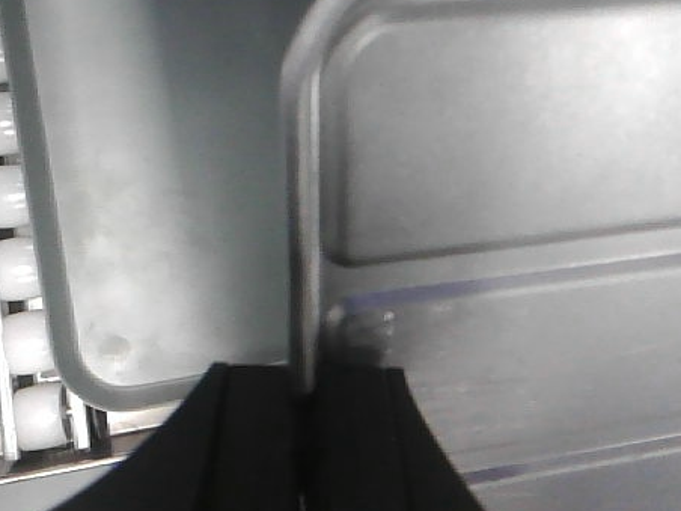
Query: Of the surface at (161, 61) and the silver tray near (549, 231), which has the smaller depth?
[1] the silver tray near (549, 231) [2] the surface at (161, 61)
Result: 1
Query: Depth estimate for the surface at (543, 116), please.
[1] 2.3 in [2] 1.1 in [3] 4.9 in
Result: 3
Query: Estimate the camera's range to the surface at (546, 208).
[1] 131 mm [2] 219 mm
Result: 1
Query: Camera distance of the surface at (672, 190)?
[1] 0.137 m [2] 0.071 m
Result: 1
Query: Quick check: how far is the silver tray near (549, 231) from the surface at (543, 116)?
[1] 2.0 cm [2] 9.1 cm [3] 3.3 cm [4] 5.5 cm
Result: 1
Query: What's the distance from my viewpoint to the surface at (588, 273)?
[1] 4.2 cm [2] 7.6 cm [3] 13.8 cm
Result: 3
